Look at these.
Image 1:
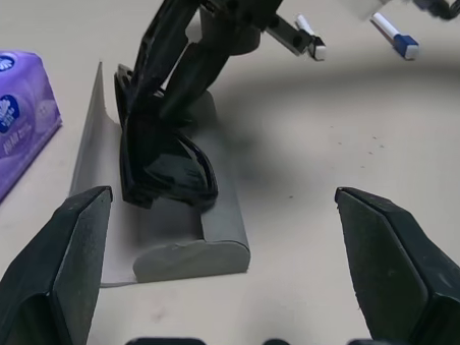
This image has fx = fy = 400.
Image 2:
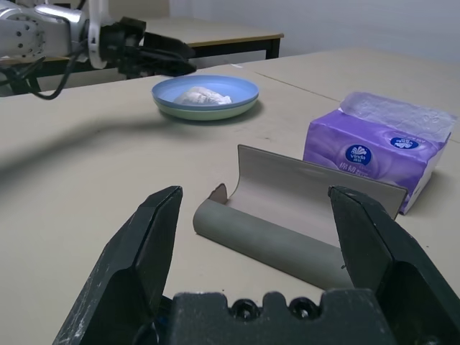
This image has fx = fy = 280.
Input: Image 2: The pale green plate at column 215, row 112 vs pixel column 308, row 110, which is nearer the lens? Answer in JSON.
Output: {"estimate": "pale green plate at column 215, row 112"}
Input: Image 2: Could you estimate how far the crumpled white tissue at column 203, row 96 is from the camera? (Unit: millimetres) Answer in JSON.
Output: {"estimate_mm": 447}
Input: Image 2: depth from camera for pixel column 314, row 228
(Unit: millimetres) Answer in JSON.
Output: {"estimate_mm": 257}
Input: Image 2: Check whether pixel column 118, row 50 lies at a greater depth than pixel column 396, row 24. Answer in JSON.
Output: {"estimate": false}
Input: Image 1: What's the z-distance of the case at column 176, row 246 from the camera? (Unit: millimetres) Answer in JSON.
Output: {"estimate_mm": 188}
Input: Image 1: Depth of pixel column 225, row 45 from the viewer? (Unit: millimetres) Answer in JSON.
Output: {"estimate_mm": 214}
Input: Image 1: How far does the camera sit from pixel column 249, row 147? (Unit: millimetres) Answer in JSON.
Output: {"estimate_mm": 288}
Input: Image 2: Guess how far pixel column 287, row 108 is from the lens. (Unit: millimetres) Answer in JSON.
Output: {"estimate_mm": 528}
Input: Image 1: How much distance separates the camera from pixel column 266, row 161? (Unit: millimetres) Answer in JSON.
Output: {"estimate_mm": 276}
